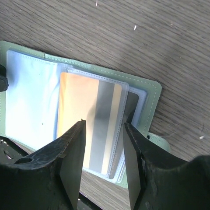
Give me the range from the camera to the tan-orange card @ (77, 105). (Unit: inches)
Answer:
6.4 in
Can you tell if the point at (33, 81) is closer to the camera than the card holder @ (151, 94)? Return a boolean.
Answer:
false
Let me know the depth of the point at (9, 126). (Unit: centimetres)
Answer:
20.4 cm
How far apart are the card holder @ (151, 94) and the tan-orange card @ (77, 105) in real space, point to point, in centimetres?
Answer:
6.3 cm
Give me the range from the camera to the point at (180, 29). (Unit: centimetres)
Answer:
12.5 cm
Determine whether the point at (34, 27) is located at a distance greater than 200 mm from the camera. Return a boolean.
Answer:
false
